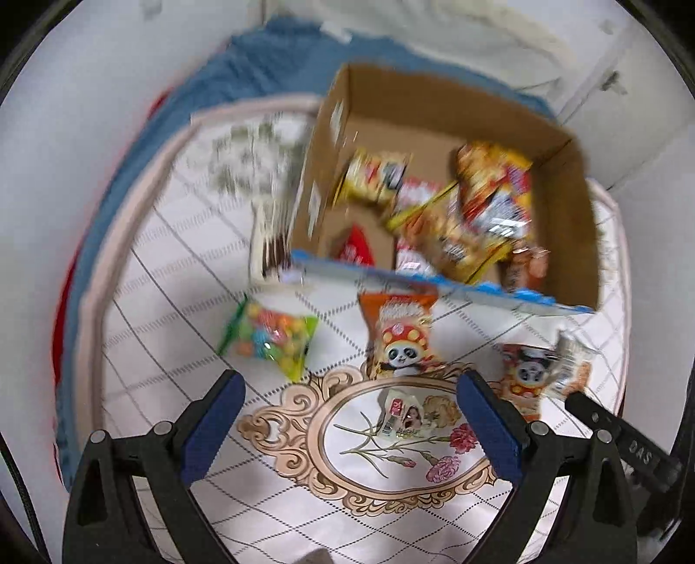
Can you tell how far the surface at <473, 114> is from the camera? approx. 10.4 inches
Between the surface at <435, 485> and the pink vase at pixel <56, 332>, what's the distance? I don't see the pink vase anywhere in the frame.
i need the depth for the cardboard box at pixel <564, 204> approx. 10.3 inches
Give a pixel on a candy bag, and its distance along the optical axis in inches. <272, 341>, 10.4 inches
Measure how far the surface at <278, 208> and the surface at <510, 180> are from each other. approx. 11.6 inches
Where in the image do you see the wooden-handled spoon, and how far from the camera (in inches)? I'd need a view that shows the wooden-handled spoon, and this one doesn't.
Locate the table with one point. <165, 269>
